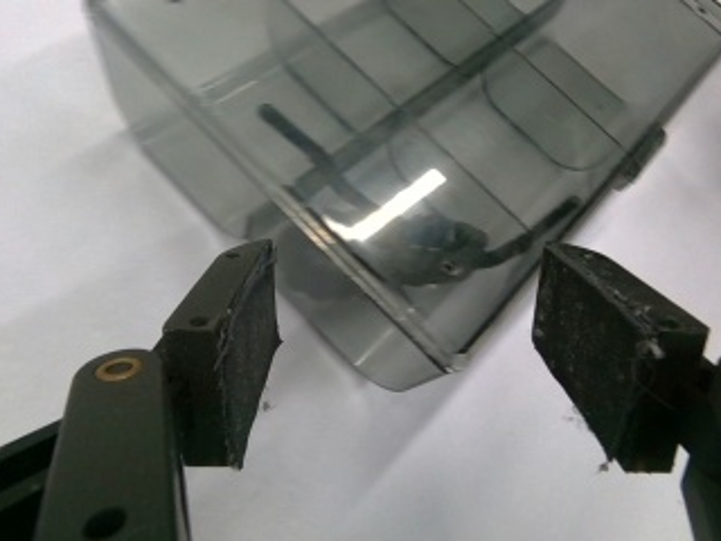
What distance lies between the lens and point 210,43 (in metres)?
0.168

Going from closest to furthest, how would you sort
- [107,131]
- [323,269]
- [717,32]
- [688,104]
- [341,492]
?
[323,269] → [341,492] → [107,131] → [717,32] → [688,104]

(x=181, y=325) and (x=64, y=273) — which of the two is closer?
(x=181, y=325)

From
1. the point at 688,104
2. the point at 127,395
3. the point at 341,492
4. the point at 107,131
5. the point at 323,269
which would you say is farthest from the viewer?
the point at 688,104

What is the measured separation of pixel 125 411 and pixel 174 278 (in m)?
0.085

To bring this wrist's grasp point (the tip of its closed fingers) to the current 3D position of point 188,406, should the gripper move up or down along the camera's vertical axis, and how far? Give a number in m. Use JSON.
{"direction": "down", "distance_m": 0.018}

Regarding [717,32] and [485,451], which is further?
[717,32]

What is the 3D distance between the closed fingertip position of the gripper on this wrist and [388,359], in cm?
2.1

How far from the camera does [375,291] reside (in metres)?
0.104

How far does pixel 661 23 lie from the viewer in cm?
19.1

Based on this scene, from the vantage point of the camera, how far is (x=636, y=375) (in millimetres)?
67

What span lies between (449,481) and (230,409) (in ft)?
0.290

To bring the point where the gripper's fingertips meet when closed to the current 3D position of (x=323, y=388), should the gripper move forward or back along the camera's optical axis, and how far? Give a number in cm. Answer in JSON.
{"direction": "forward", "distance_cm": 2.8}

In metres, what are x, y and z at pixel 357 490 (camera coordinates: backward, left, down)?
(-0.133, 0.001, 0.060)

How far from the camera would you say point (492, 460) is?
0.480 feet

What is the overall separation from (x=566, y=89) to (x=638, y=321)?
0.180 m

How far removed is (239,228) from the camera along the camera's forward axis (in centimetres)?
13.7

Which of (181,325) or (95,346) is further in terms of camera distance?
(95,346)

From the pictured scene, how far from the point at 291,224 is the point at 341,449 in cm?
6.7

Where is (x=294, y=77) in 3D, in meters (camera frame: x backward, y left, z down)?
(-0.178, 0.024, -0.070)

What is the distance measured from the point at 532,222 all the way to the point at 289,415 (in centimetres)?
11.1

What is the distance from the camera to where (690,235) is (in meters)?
0.205

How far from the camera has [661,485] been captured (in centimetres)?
15.8

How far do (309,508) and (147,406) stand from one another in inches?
3.21

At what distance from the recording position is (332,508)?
0.130 metres

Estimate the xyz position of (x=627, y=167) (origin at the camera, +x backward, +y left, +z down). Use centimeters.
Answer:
(-13.6, -7.5, -2.9)

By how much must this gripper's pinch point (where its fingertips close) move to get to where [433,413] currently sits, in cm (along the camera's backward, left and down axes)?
(-3.5, -1.3, 4.1)
